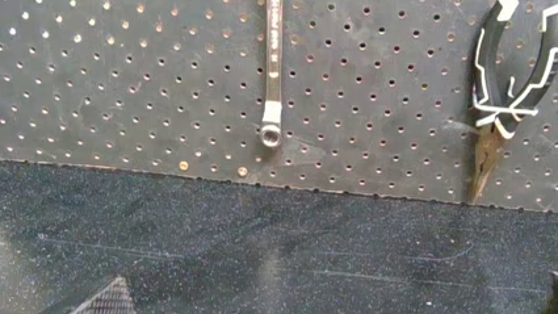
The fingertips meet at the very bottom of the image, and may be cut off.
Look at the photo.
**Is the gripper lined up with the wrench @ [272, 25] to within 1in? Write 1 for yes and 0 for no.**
0

